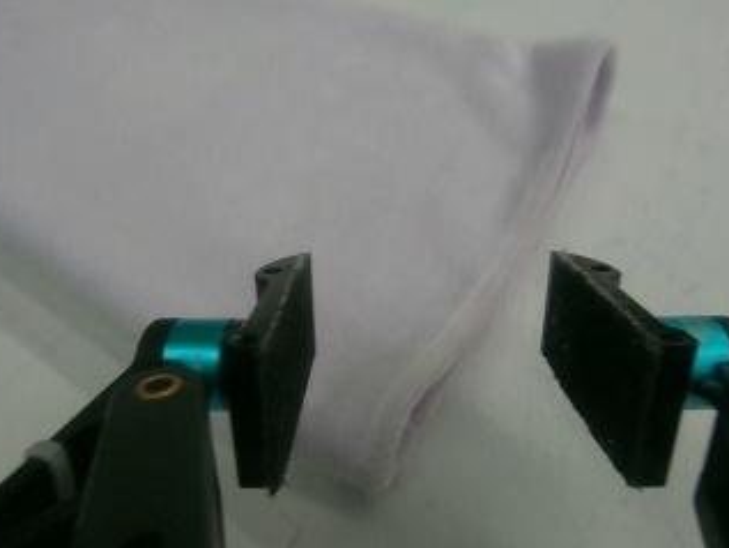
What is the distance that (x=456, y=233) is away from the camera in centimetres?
16.8

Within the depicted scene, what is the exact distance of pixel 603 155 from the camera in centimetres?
18.7

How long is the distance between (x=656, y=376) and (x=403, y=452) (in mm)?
73

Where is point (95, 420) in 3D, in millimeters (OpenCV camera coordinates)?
(-35, 19, 65)

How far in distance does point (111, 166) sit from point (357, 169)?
0.10m

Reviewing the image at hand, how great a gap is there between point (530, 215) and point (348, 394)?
8.9cm

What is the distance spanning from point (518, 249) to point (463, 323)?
0.113ft

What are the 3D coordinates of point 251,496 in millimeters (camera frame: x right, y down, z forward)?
(-27, 54, 123)

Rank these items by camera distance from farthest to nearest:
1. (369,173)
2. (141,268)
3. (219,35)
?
1. (219,35)
2. (369,173)
3. (141,268)

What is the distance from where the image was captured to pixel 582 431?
0.12 meters

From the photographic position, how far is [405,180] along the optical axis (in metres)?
0.19

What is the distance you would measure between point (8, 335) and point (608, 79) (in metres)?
0.25

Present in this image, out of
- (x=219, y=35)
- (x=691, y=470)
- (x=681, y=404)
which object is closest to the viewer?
(x=681, y=404)

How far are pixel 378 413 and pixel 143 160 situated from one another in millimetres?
144

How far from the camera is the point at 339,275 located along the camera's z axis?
0.529ft

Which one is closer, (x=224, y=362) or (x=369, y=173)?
(x=224, y=362)

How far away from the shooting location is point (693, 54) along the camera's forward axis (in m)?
0.23

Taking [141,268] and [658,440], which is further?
[141,268]

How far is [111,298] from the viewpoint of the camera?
16.2 centimetres

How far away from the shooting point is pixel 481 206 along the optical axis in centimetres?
17.6

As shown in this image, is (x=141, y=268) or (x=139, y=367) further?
(x=141, y=268)

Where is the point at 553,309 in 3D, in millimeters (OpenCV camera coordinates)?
(38, 7, 99)

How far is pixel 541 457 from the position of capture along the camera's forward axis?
0.12 metres
